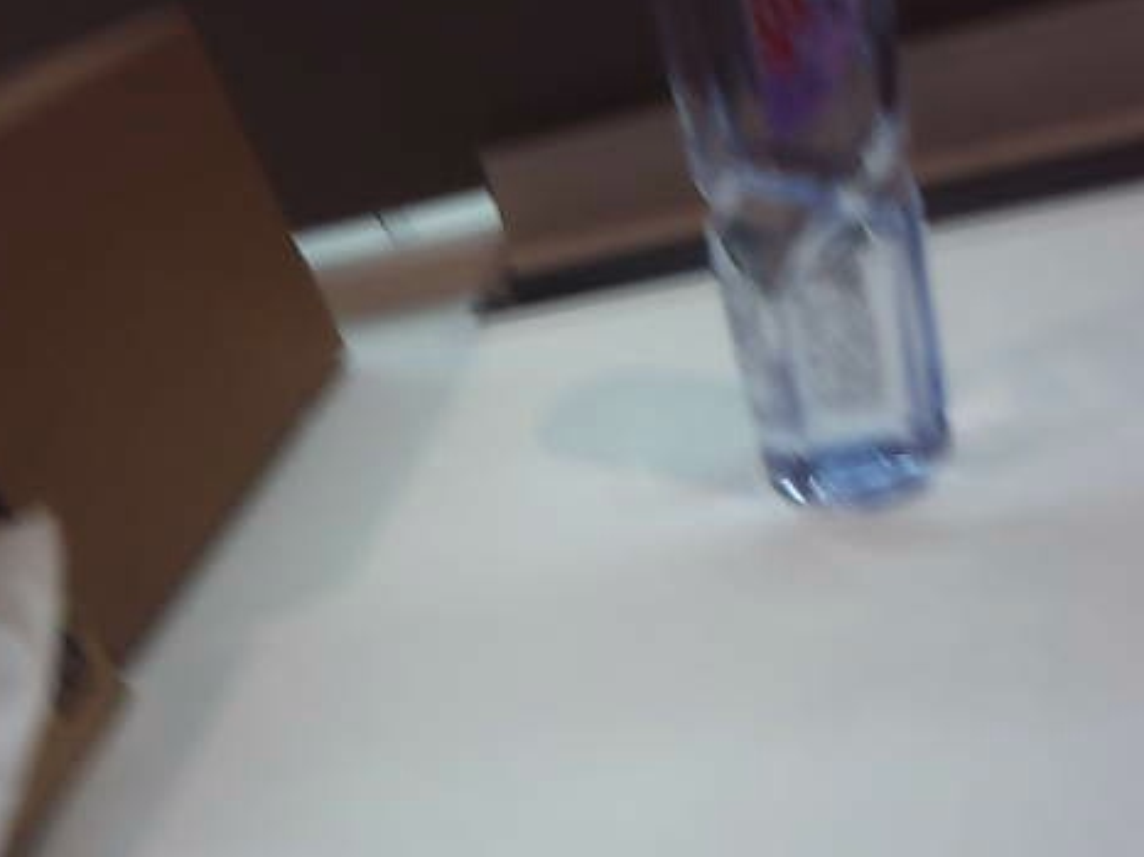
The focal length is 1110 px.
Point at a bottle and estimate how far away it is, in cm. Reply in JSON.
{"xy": [772, 3], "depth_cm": 28.0}
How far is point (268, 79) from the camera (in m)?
0.654
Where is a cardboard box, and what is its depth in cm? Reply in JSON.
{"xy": [57, 308], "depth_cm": 40.3}
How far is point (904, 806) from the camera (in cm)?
26.6
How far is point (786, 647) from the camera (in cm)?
32.2
